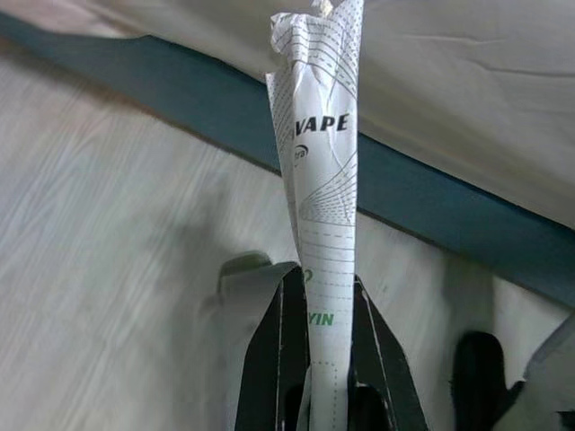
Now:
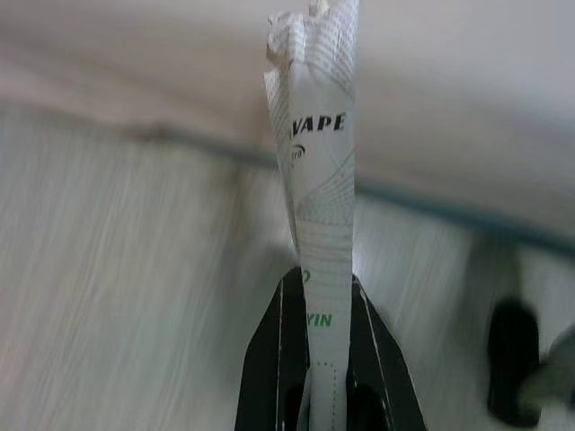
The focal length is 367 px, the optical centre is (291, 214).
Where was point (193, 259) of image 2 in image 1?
[105, 255]
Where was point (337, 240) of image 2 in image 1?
moved
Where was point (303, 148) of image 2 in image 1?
moved
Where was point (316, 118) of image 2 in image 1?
moved
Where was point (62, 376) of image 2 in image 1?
out of view
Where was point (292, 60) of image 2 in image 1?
moved
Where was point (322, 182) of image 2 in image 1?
moved
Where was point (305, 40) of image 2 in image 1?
moved
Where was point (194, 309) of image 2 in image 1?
[100, 320]
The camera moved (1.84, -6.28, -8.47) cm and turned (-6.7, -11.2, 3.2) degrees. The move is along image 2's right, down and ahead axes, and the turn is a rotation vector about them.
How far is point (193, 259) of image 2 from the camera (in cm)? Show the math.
Match in image 1: (105, 255)
Lens distortion: small
Corrected for the turn = (105, 255) rotated by (6.7, 11.2, -3.2) degrees = (190, 218)
Parallax in y = 218 - 259 = -41 px
Pixels from centre = 218 - 214 = 4 px
Depth = (focal length × move down - pixels from centre × move ahead) / parallax = (367 × (-6.28) - 4 × (-8.47)) / (-41) = (-2304.76 - (-33.88)) / (-41) = -2270.88 / (-41) = 55.4 cm
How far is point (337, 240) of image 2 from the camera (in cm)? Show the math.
Match in image 1: it moved, so can't triangulate
Estimated depth ≈ 6.7 cm
